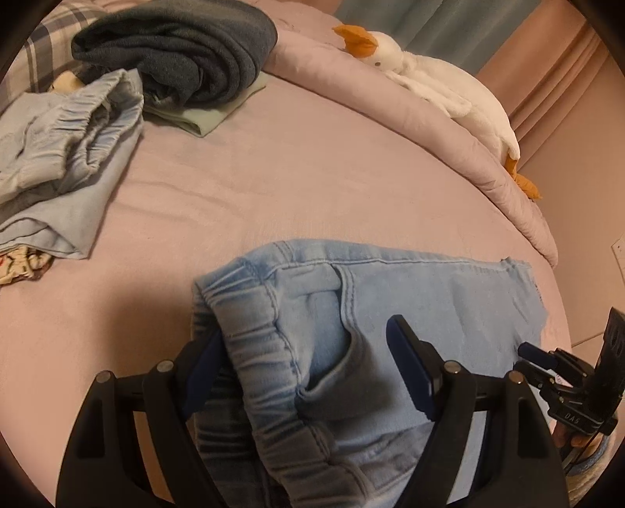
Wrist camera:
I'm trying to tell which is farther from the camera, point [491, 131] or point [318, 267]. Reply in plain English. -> Probably point [491, 131].
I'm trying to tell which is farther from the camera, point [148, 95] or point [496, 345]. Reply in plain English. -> Probably point [496, 345].
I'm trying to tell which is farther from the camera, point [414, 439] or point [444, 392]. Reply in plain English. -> Probably point [414, 439].
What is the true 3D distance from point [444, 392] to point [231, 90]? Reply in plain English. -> Somewhere around 25.8 cm.
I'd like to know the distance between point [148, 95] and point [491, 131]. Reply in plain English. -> Roughly 79.0 cm in a straight line.
